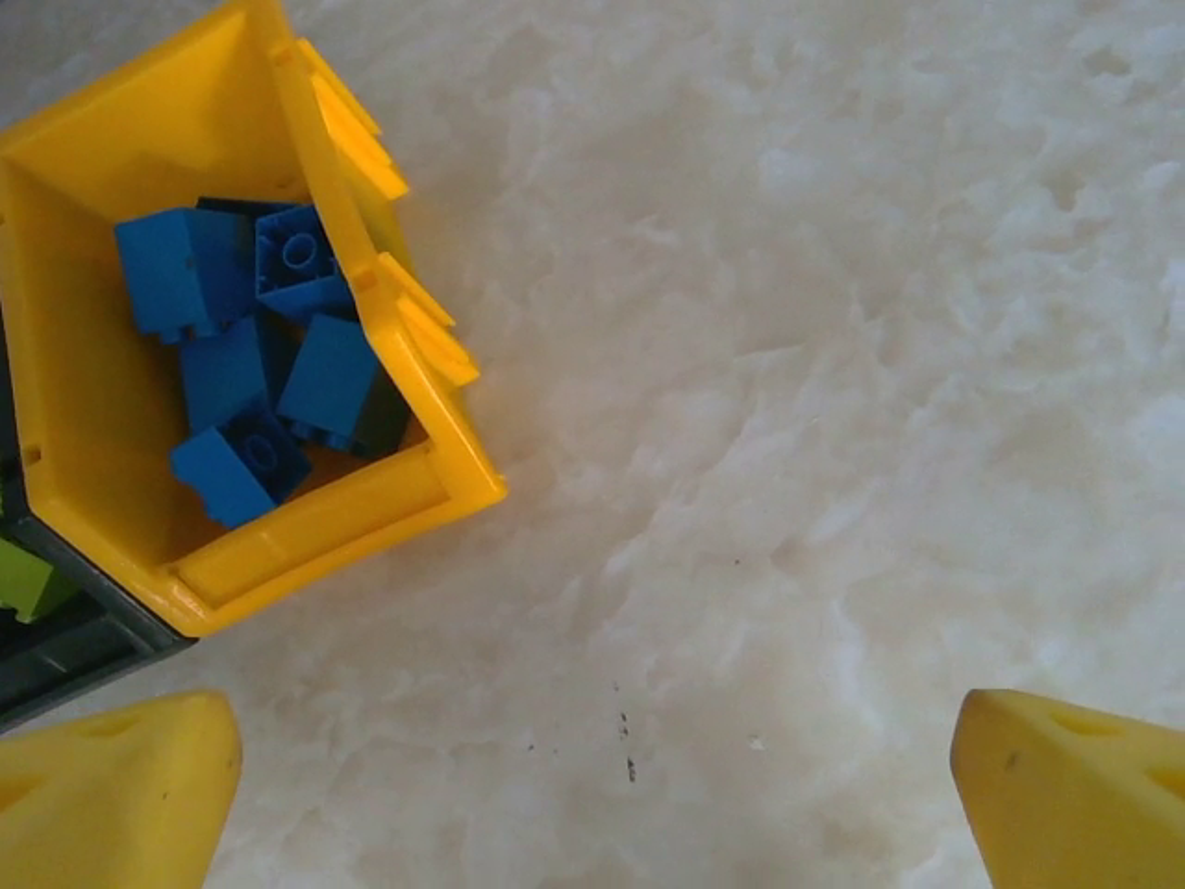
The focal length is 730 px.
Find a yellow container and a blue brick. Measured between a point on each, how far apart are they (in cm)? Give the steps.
Yellow container: at (232, 110), depth ~ 26.2 cm
Blue brick: at (187, 258), depth ~ 24.5 cm
Gap across the image ~ 5.9 cm
Depth gap = 26.2 - 24.5 = 1.7 cm
Total distance = sqrt(gap across the image**2 + depth gap**2) = sqrt(5.9**2 + 1.7**2) = 6.1 cm
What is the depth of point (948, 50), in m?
0.256
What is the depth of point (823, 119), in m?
0.262
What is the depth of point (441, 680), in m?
0.250
